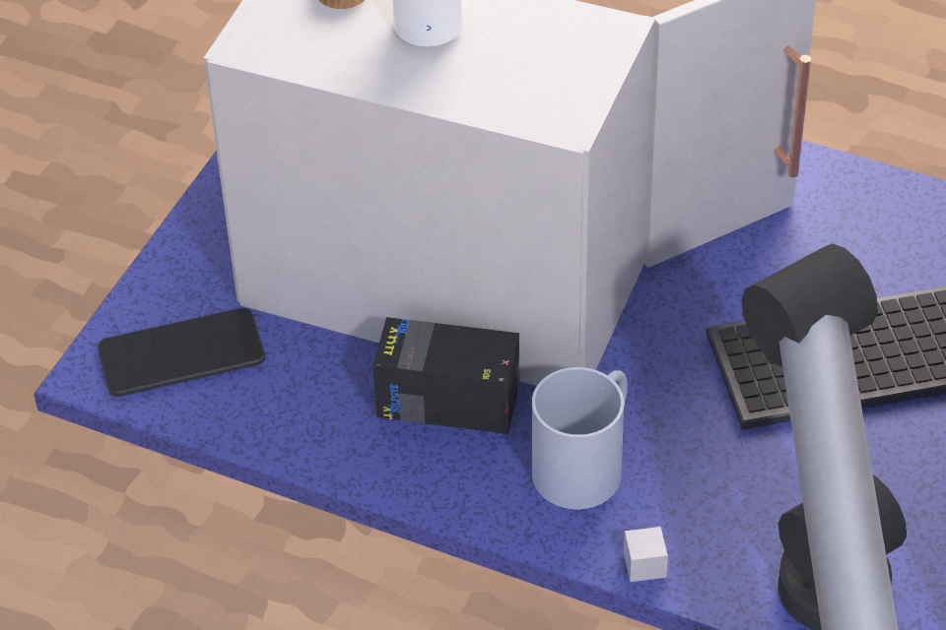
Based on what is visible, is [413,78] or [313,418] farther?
[313,418]

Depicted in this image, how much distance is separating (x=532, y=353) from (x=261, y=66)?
39.4 centimetres

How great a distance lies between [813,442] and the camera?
1.92 metres

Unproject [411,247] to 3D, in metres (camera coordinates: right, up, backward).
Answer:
(-0.059, 0.065, -2.303)

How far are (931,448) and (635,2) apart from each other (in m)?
1.86

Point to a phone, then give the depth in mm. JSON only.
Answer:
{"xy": [180, 351], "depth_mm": 2414}

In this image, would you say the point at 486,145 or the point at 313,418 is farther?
the point at 313,418

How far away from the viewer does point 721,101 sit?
2366mm

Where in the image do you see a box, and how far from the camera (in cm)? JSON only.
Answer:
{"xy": [446, 375], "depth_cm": 229.3}

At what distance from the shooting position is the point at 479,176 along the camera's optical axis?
2.20 m

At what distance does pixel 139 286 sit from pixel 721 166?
2.018 feet

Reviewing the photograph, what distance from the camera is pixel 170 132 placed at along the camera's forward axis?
3860mm

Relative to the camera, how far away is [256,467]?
232.1cm

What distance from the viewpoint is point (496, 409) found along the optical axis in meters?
2.32

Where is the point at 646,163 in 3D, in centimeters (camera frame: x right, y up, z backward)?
(17.3, 15.1, -238.0)

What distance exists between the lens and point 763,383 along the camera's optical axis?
2357mm

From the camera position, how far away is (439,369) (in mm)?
2297

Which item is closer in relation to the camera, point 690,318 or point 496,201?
point 496,201

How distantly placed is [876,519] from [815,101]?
2057mm
